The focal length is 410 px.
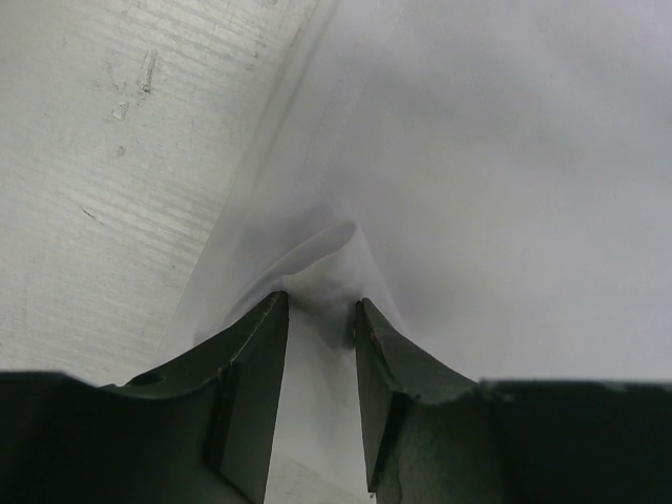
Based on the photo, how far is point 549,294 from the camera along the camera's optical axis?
6.78 inches

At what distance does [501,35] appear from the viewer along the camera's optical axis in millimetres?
133

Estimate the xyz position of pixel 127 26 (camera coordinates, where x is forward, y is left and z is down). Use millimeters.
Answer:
(121, 61, -68)

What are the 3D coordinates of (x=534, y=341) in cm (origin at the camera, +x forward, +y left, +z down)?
(18.0, -8.8, 3.7)

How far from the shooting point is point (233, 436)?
7.1 centimetres

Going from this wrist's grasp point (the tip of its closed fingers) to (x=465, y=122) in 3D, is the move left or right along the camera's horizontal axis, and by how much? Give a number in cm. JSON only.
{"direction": "right", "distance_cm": 5.1}

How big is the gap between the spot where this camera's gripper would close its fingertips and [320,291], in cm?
0.5

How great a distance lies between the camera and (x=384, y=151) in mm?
143

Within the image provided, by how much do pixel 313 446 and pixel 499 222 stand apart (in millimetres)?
125

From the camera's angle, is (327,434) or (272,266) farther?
(327,434)

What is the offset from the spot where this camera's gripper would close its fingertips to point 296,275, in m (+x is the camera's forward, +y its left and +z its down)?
(0.001, 0.009, -0.010)

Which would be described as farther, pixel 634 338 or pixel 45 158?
pixel 634 338

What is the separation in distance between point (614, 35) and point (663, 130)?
1.65 inches

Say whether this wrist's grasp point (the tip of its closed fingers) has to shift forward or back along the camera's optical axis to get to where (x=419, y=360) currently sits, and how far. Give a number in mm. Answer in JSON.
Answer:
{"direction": "back", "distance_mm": 63}

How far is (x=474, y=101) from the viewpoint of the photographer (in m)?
0.140

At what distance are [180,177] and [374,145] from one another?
66 millimetres

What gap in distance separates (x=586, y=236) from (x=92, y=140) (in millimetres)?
184

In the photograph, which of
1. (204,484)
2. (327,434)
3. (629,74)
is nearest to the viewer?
(204,484)

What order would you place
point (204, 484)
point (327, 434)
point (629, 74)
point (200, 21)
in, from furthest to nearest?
point (327, 434) > point (629, 74) > point (200, 21) > point (204, 484)

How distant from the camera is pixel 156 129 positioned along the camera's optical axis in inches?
5.18

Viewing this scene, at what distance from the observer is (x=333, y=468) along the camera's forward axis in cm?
19.3

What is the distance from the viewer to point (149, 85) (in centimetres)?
12.7

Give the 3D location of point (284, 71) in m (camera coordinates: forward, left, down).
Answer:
(0.130, 0.016, -0.058)

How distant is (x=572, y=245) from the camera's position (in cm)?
16.5

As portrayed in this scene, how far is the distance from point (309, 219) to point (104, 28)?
8.4 centimetres

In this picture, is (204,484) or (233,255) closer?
(204,484)

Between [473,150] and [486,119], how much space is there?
11 mm
